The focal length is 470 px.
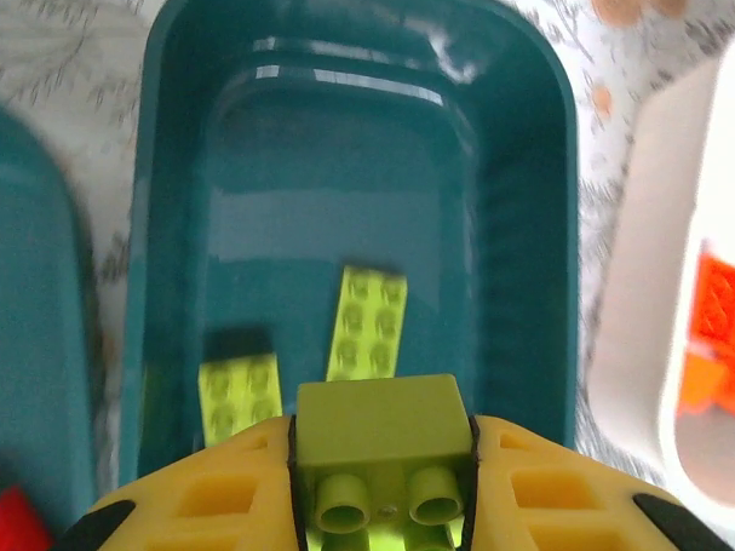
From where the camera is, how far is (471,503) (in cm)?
7.1

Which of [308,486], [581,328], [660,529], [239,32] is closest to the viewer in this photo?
[660,529]

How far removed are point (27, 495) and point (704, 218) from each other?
308mm

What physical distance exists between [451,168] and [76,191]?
0.572ft

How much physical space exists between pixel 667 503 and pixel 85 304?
0.21m

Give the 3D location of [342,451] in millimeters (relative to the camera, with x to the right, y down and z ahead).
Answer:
(-4, 30, 81)

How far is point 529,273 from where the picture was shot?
0.696 ft

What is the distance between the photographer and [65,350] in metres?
0.20

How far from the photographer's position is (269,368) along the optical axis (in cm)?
20.0

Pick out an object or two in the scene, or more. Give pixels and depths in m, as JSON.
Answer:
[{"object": "light green lego", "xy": [384, 436], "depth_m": 0.084}]

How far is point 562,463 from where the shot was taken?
0.07m

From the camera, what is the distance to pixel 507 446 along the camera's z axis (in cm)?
7.8

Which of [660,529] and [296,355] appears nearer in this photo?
[660,529]

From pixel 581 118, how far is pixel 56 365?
29.3 centimetres

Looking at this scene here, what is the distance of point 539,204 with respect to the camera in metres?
0.21

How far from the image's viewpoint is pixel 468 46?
8.11 inches

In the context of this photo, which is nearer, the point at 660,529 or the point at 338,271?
the point at 660,529

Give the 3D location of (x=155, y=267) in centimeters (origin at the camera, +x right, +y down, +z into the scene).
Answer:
(-7.1, -0.3, 15.9)
